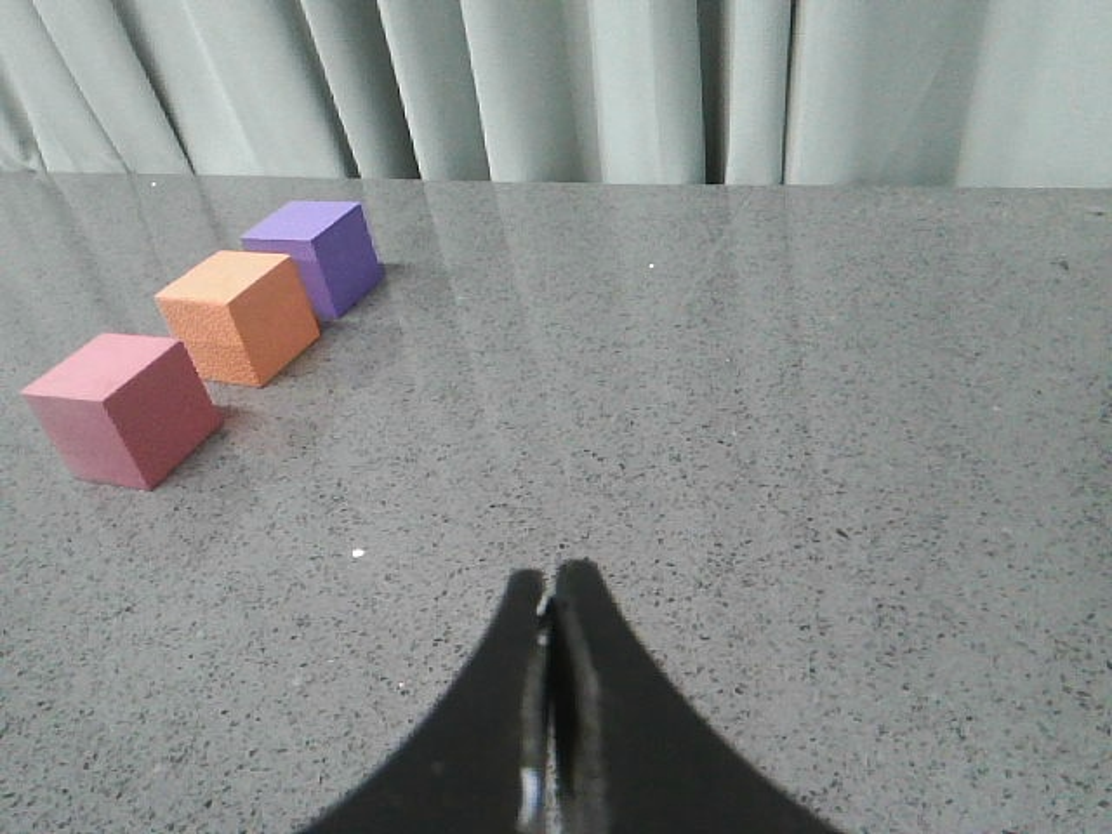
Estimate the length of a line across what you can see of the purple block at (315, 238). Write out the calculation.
True span ≈ 8.0 cm
Edge pixels: (284, 207), (367, 291)
Span in the image = √((367 - 284)² + (291 - 207)²) = 118 px
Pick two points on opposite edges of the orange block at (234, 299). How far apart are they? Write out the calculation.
True span ≈ 8.2 cm
Edge pixels: (208, 259), (280, 368)
Span in the image = √((280 - 208)² + (368 - 259)²) = 131 px
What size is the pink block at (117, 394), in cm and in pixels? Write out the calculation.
True span ≈ 8.6 cm
Edge pixels: (86, 343), (167, 475)
Span in the image = √((167 - 86)² + (475 - 343)²) = 155 px
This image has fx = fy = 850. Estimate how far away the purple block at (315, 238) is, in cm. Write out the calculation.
Distance from the camera = focal length × true span / span in the image = 850 × 8.0 / 118 = 57.6 cm
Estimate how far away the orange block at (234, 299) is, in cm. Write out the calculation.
Distance from the camera = focal length × true span / span in the image = 850 × 8.2 / 131 = 53.2 cm
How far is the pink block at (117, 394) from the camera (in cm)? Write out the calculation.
Distance from the camera = focal length × true span / span in the image = 850 × 8.6 / 155 = 47.2 cm
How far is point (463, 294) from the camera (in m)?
0.587
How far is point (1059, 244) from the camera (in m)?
0.520
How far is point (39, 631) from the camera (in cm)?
38.3
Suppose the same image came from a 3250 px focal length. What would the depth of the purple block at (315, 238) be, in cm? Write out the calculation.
Distance from the camera = focal length × true span / span in the image = 3250 × 8.0 / 118 = 220.3 cm
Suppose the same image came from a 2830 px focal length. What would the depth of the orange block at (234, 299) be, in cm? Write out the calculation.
Distance from the camera = focal length × true span / span in the image = 2830 × 8.2 / 131 = 177.1 cm
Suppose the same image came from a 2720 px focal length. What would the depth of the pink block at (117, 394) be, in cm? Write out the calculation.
Distance from the camera = focal length × true span / span in the image = 2720 × 8.6 / 155 = 150.9 cm
